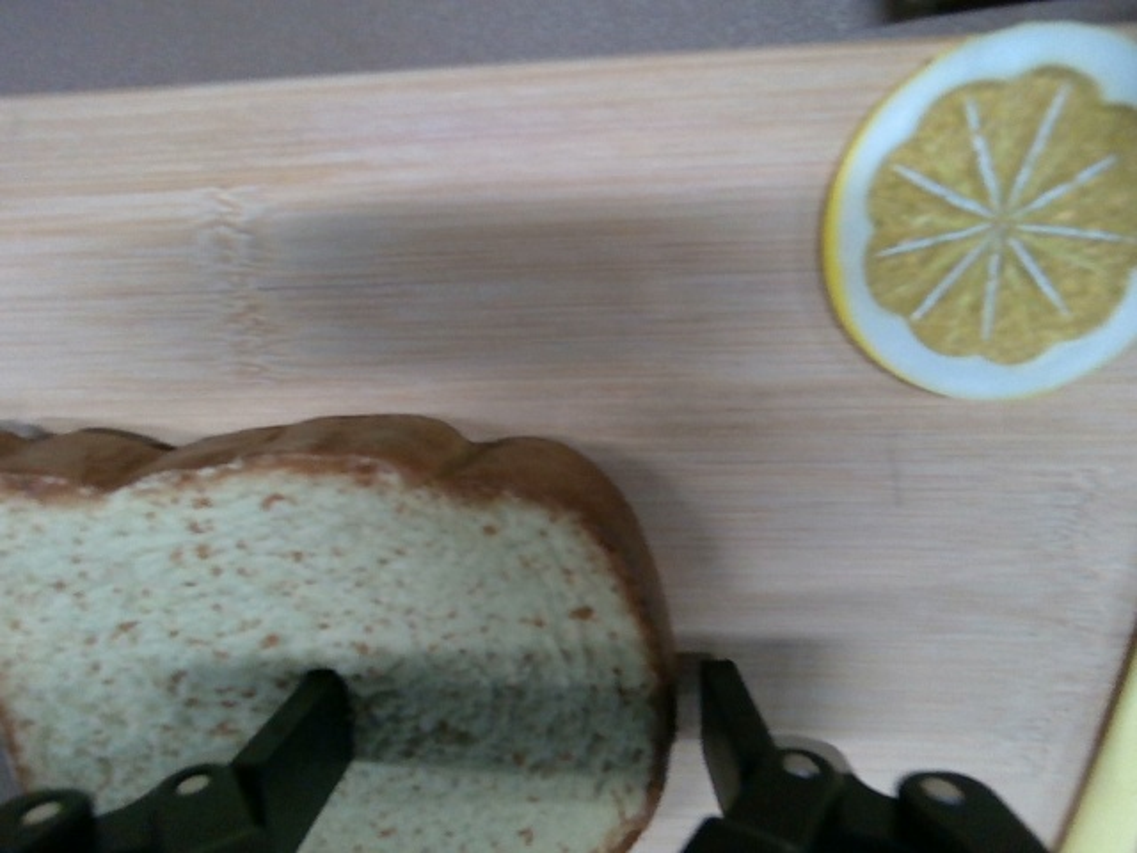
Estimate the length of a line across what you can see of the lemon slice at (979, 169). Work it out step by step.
True size ≈ 5.8 cm
Edge pixels: (979, 38), (979, 397)
Apparent size = 397 - 38 = 359 px
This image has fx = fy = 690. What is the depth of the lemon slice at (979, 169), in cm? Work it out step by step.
Distance = focal length × true size / apparent size = 690 × 5.8 / 359 = 11.1 cm
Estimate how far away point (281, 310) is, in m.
0.13
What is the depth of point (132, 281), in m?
0.13
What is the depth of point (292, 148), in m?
0.12
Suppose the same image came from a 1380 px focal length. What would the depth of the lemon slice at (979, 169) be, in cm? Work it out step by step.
Distance = focal length × true size / apparent size = 1380 × 5.8 / 359 = 22.3 cm
